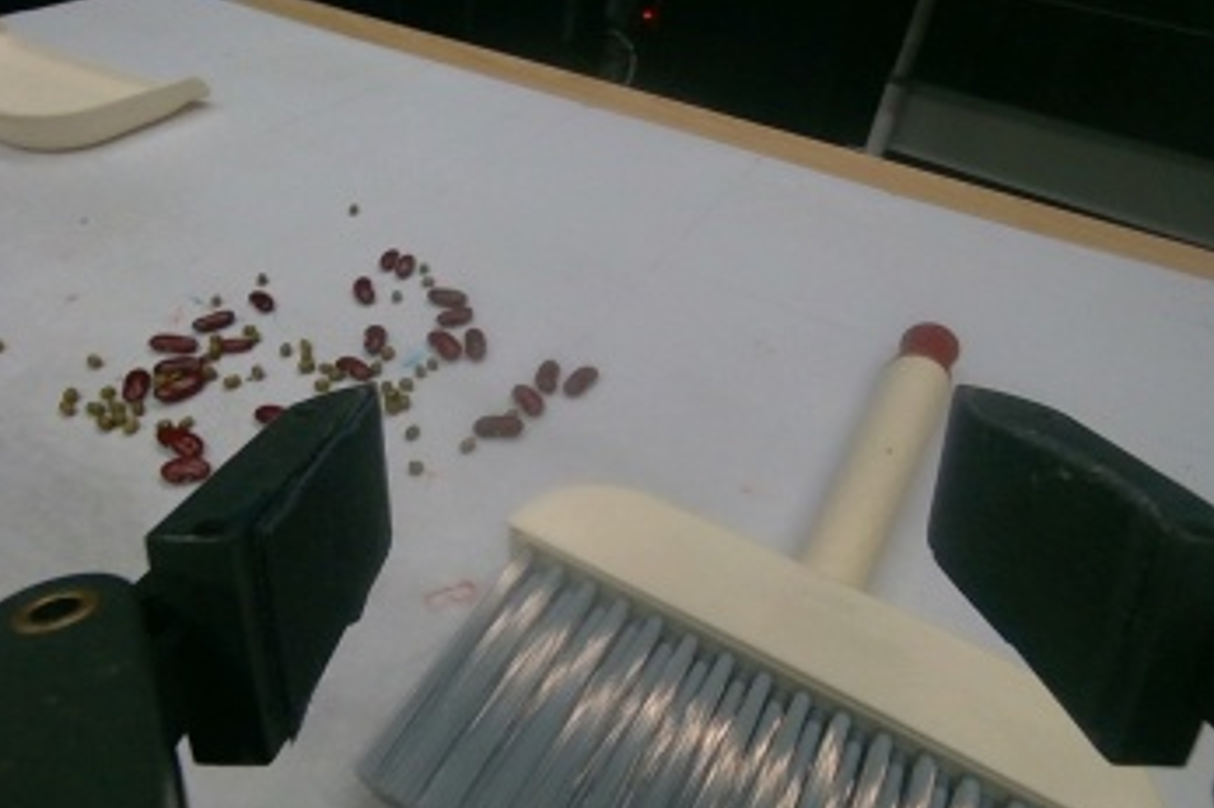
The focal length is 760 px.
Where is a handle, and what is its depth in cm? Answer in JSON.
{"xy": [914, 390], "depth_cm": 28.2}
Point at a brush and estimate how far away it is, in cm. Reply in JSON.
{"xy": [676, 680], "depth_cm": 18.0}
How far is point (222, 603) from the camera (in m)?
0.064
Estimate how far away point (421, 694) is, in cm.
18.0
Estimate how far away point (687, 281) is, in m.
0.341
